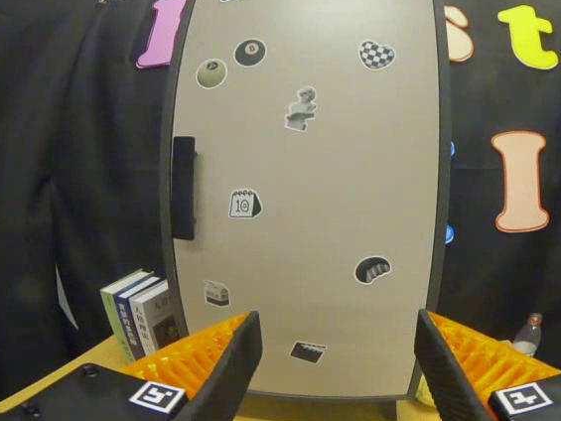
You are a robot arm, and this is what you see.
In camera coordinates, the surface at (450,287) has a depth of 85.3 cm.
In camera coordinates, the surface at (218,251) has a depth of 43.1 cm.
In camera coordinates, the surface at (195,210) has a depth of 42.9 cm.
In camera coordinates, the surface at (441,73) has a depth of 34.8 cm.
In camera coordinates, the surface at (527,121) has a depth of 71.1 cm.
